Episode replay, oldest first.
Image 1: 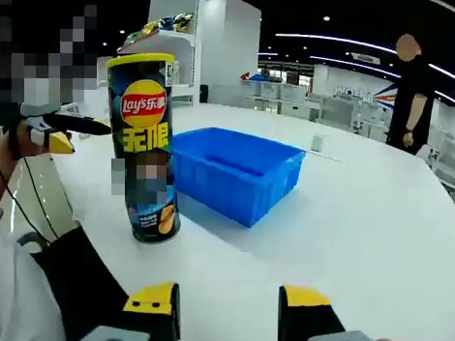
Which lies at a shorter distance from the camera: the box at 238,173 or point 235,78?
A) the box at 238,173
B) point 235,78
A
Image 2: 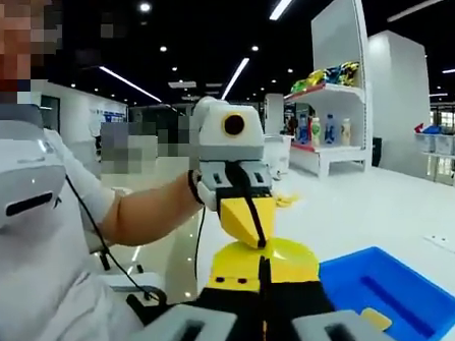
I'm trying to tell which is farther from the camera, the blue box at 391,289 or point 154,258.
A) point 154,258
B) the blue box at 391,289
A
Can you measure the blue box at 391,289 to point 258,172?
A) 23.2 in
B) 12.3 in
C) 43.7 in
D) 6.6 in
B
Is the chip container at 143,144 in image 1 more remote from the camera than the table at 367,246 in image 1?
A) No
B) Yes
A
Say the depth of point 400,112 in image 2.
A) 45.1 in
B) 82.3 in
B
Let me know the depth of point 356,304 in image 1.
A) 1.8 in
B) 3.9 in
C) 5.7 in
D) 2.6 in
C
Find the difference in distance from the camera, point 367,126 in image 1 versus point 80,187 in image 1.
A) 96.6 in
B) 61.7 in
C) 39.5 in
B
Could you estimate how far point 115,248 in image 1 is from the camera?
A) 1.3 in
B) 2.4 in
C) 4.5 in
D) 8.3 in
D
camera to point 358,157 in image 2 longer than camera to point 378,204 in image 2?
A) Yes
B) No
A
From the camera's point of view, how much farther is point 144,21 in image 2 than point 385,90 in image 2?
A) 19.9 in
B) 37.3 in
A
